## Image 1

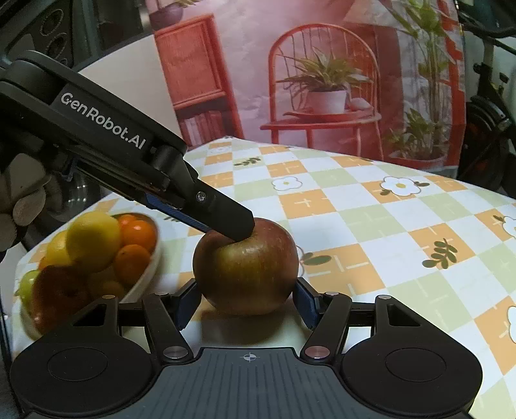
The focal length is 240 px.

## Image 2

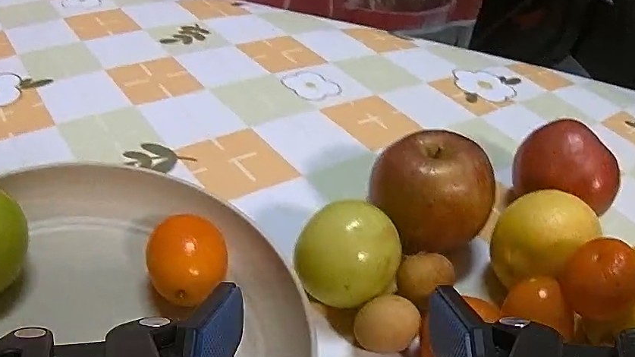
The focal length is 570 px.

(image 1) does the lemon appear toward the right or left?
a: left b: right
a
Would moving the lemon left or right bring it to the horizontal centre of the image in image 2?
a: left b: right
a
